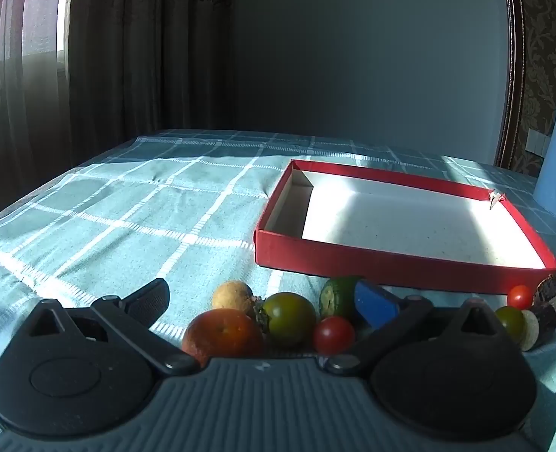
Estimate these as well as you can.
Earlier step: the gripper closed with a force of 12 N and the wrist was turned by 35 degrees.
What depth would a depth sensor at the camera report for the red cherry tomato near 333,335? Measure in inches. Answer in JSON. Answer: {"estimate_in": 5.6}
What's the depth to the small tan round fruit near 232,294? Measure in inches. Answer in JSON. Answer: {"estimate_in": 6.4}
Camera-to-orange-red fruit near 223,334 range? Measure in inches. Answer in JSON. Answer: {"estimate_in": 5.1}
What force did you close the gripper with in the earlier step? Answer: 12 N
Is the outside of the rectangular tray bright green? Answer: No, the outside of the tray is dark red.
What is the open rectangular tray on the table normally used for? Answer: Holding or carrying items
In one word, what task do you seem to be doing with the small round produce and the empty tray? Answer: Sorting
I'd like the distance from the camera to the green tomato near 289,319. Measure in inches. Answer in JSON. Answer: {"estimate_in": 5.9}
